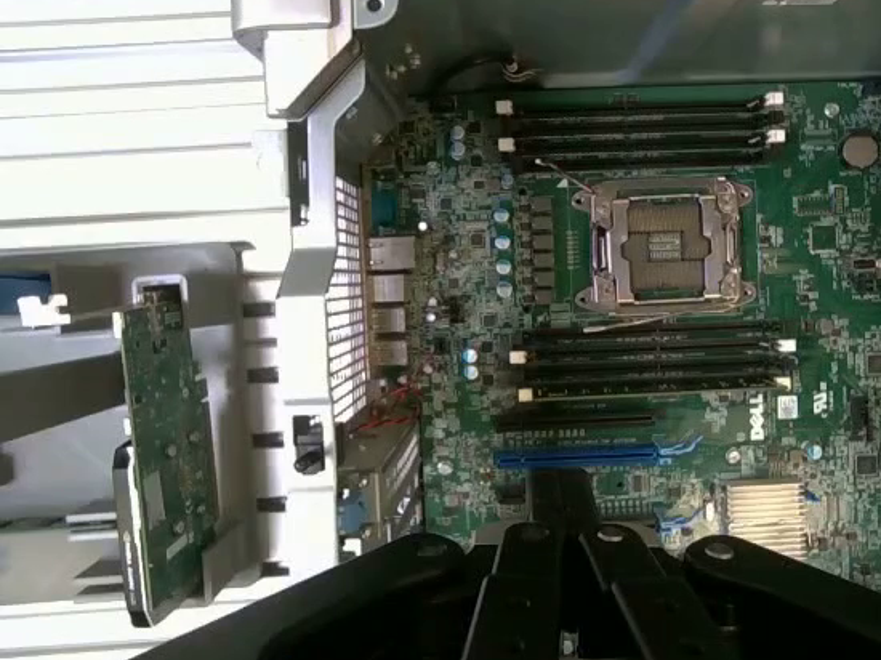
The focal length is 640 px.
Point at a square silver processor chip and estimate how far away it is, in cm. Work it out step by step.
Pixel: (663, 231)
Edges: (591, 249), (738, 244)
Size in pixels = √((738 - 591)² + (249 - 244)²) = 147 px
Real size ≈ 8.3 cm
Distance = focal length · real size / size in pixels = 640 · 8.3 / 147 = 36.1 cm
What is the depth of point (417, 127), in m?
0.35
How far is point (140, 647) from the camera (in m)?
0.38
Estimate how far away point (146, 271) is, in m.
0.37
